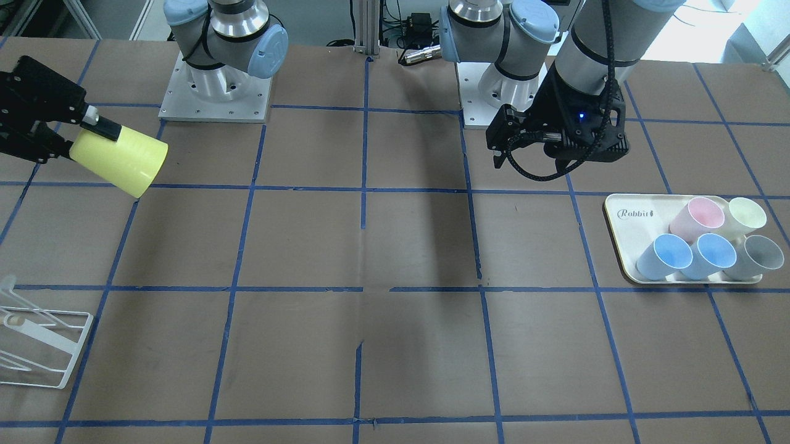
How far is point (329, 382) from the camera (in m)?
0.765
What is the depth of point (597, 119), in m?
0.440
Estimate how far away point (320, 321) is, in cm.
81.9
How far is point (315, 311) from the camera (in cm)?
82.8
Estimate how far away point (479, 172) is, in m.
1.011
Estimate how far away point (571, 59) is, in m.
0.436
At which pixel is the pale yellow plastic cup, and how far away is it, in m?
(742, 216), 0.922 m
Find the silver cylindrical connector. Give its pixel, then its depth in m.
(429, 53), 1.170 m
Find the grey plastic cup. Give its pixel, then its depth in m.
(755, 255), 0.879 m
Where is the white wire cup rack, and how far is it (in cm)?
(39, 349), 75.8 cm
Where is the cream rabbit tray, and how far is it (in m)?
(635, 221), 0.954 m
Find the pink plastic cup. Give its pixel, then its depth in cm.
(700, 216), 92.2 cm
